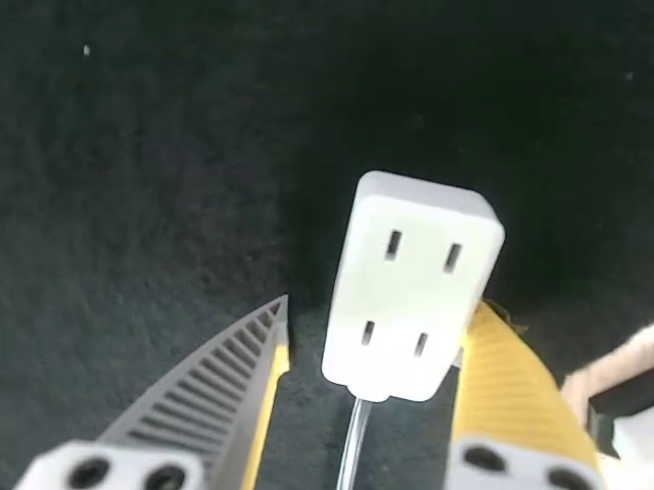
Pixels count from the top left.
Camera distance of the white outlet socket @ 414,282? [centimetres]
Approx. 10.1 centimetres

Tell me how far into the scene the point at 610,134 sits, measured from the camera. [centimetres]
Approx. 10.7 centimetres

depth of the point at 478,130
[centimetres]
Approx. 11.1 centimetres

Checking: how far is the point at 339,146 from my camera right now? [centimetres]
Approx. 11.6 centimetres

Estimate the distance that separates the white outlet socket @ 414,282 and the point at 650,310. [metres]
Approx. 0.069 metres

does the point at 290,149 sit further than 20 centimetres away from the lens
No

